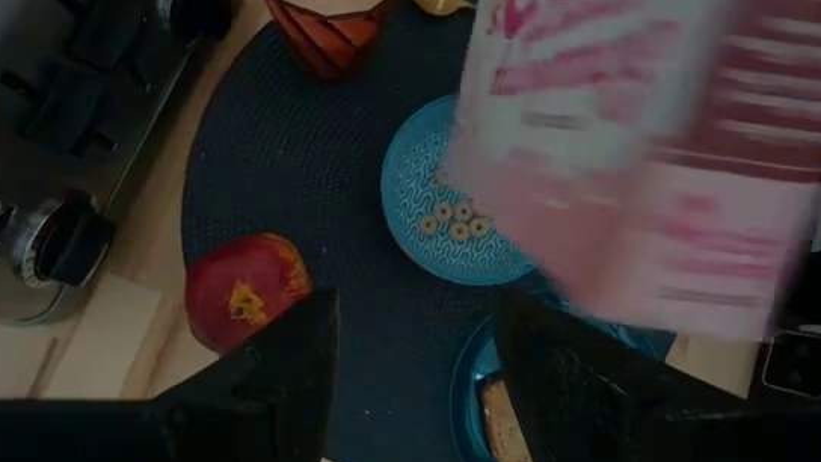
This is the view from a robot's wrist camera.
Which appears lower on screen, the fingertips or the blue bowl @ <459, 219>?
The fingertips are lower in the image.

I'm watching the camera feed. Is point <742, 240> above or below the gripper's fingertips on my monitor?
Point <742, 240> appears above the gripper's fingertips in the photo.

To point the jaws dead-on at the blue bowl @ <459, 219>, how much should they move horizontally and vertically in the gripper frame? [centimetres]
It's 3.9 centimetres right and 4.3 centimetres down in the gripper's frame.

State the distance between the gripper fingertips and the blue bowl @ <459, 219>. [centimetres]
I estimate 19.6 centimetres.

